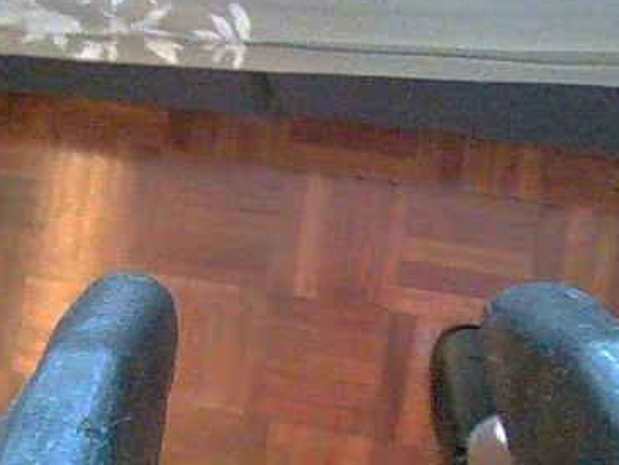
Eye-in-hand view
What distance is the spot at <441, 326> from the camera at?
around 0.666 m
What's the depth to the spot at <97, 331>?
around 0.077 m
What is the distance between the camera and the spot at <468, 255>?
around 0.669 m
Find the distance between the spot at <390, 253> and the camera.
around 0.675 m
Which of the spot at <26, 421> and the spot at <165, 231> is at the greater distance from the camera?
the spot at <165, 231>
